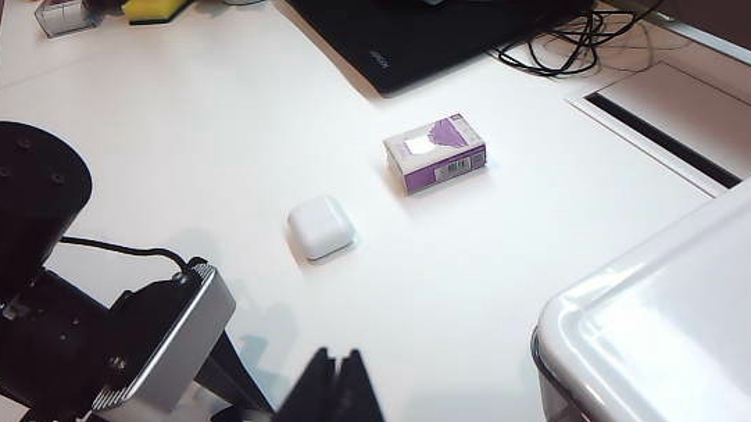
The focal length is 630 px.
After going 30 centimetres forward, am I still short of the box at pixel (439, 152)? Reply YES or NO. YES
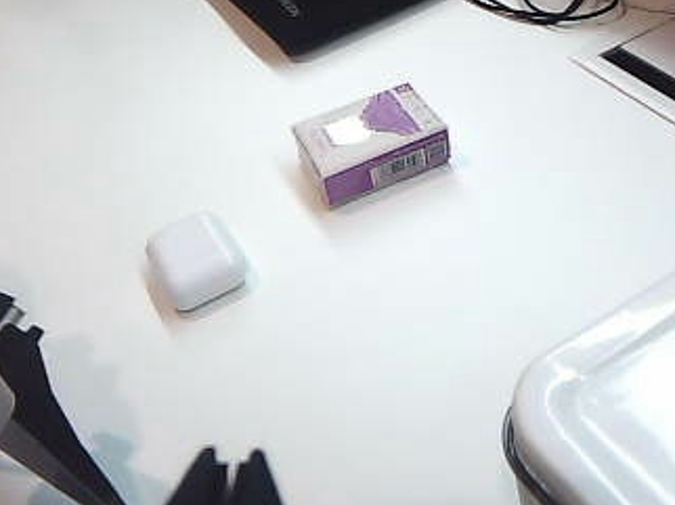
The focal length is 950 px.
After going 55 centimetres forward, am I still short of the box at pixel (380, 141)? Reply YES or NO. NO
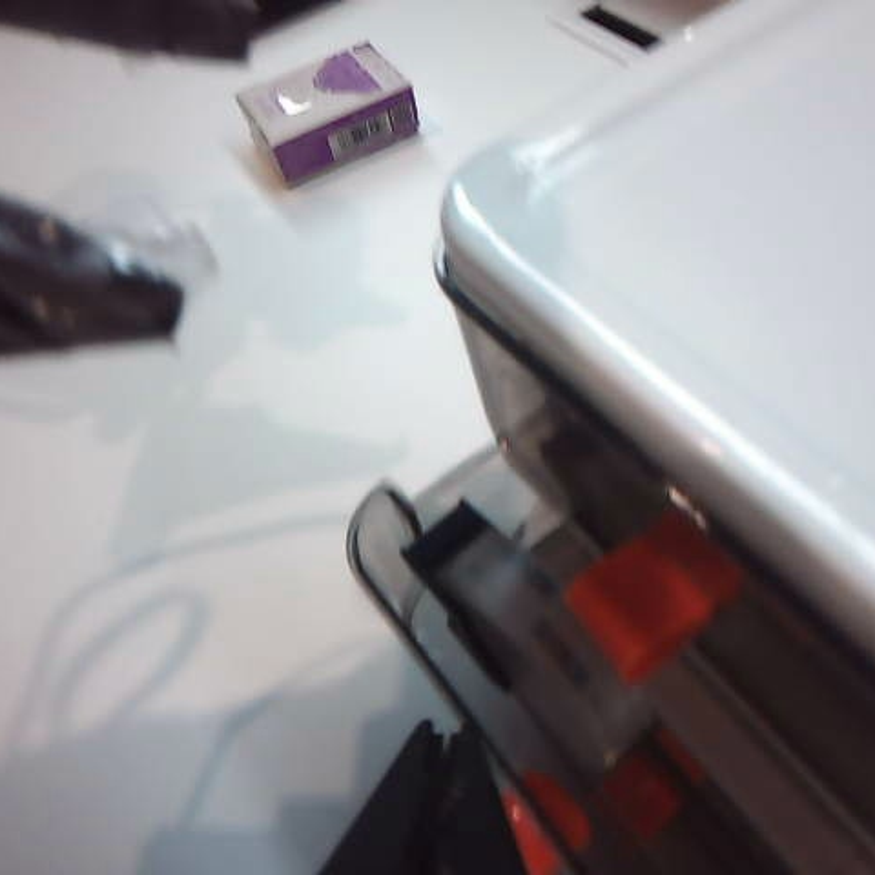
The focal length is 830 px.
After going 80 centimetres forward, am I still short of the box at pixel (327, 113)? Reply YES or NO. NO
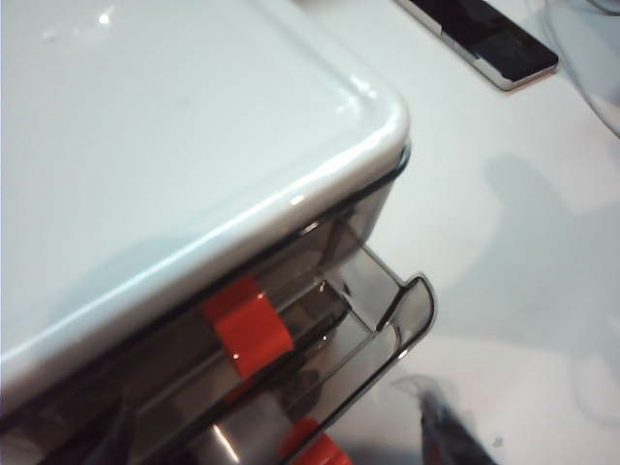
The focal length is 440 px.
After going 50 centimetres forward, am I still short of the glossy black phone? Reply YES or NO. NO
